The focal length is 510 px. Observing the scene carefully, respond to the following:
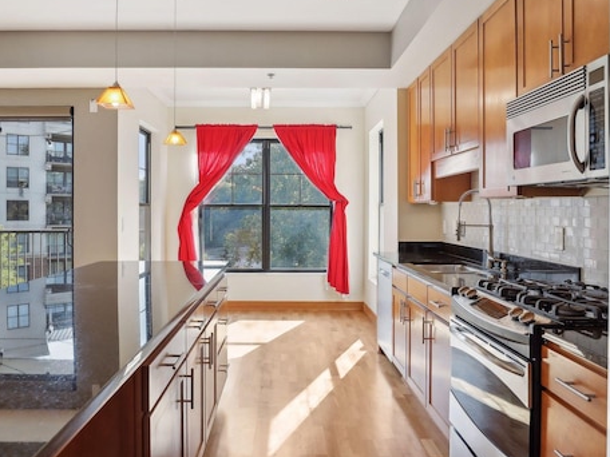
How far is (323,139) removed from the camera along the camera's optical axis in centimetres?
621

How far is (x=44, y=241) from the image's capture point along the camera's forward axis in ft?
15.6

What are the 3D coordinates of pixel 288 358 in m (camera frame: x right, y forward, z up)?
(-0.15, 4.31, -1.11)

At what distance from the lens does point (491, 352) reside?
2023 mm

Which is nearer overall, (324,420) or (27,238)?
(324,420)

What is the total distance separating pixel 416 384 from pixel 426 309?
524mm

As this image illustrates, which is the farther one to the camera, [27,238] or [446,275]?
[27,238]

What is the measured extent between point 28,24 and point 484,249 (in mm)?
3650

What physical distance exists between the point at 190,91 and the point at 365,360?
348 cm

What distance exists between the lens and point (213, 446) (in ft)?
8.80

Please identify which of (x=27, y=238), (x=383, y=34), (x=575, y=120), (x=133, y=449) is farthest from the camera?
(x=27, y=238)

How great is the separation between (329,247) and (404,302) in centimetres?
285

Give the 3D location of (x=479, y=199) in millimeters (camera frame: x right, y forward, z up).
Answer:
(1269, 3773, 211)

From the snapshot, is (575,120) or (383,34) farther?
(383,34)

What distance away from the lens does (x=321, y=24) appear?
3674 millimetres

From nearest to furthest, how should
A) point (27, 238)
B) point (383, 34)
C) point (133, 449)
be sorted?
point (133, 449) < point (383, 34) < point (27, 238)

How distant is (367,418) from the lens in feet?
10.1

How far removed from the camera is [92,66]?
3725 mm

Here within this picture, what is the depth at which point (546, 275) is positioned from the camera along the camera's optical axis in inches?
108

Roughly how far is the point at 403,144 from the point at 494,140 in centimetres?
178

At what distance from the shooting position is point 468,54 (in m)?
3.10

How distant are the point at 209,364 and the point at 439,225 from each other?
2.67m

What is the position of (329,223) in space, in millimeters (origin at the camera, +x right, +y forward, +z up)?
(306, 6429, 60)
